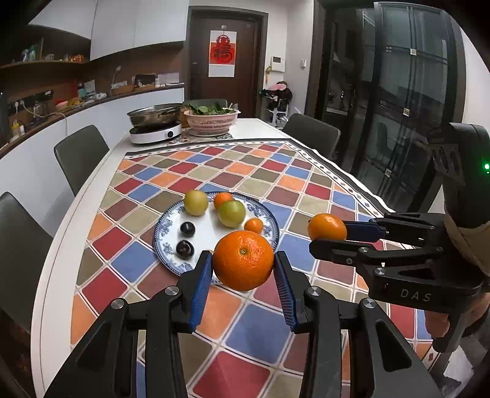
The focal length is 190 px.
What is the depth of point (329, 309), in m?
0.063
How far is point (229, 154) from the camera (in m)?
0.615
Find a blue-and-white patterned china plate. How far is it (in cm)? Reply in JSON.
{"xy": [210, 230], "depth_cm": 33.0}
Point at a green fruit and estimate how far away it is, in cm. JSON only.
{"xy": [232, 212], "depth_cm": 31.5}
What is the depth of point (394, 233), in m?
0.129
